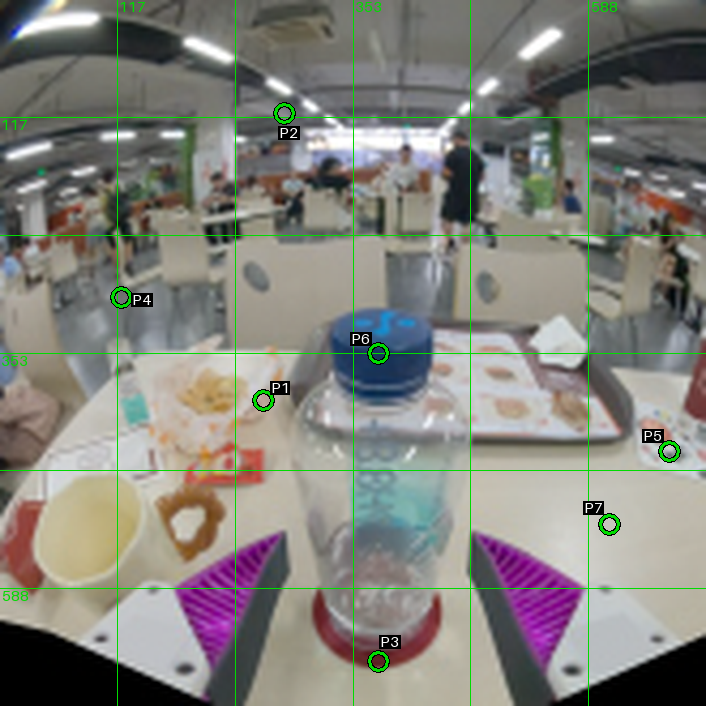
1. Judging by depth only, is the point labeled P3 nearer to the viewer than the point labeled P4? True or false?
True.
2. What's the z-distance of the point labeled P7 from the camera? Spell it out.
Twenty-five centimetres.
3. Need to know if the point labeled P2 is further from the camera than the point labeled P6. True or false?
True.
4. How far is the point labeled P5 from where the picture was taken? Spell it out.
Thirty-two centimetres.
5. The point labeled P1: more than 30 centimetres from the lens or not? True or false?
True.
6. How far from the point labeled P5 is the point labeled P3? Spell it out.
Forty-one centimetres.
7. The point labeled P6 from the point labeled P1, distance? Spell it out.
Thirty-three centimetres.
